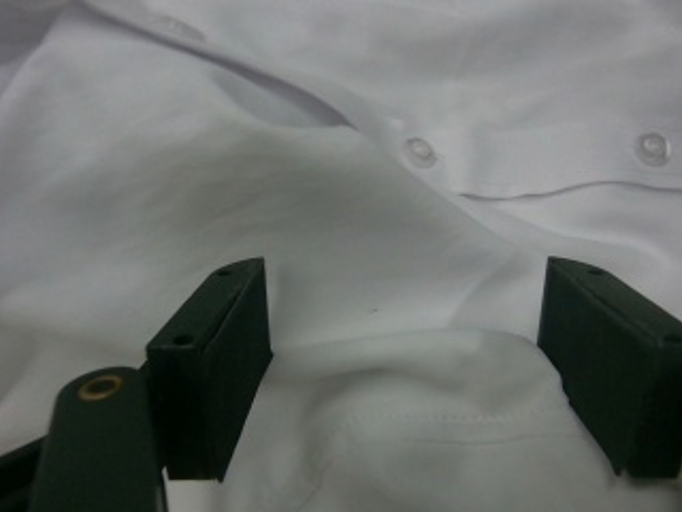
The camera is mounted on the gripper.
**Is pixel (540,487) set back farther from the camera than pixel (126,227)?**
No.

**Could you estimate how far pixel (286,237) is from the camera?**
15.3 centimeters.

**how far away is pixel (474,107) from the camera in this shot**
17.7 centimeters.

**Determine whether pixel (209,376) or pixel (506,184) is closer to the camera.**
Pixel (209,376).

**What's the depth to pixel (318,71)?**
18.3 centimeters.

